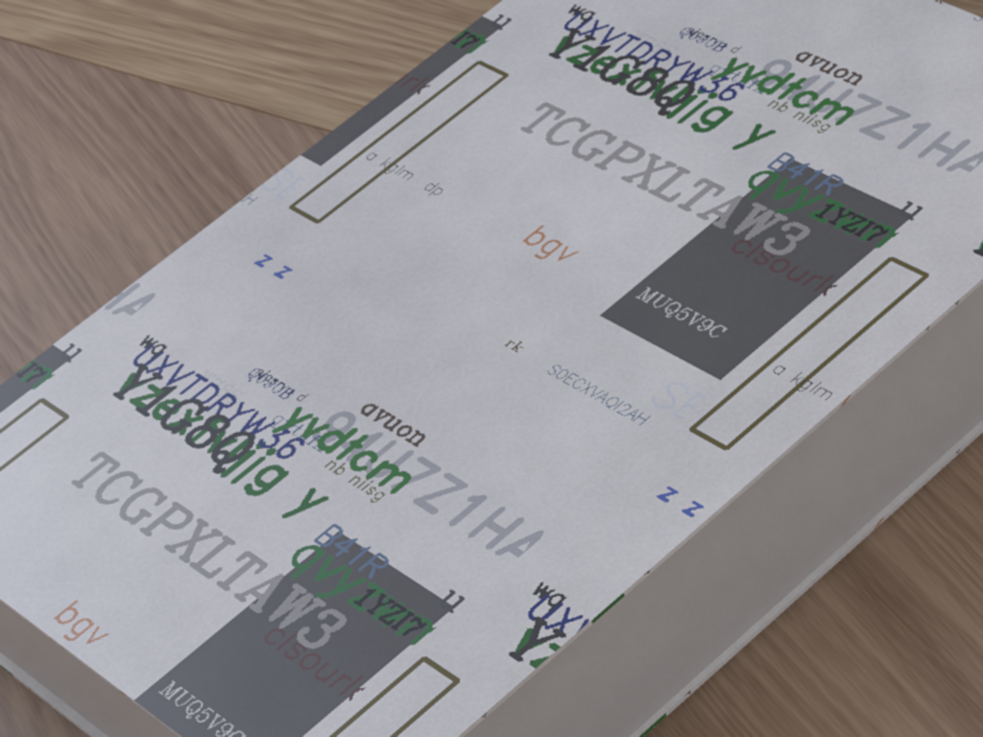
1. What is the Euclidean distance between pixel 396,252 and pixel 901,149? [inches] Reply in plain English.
Approximately 4.2 inches.
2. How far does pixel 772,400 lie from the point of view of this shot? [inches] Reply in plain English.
The depth is 24.5 inches.
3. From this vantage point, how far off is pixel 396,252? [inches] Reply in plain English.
Approximately 27.0 inches.
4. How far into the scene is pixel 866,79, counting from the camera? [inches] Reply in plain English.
The depth is 27.0 inches.
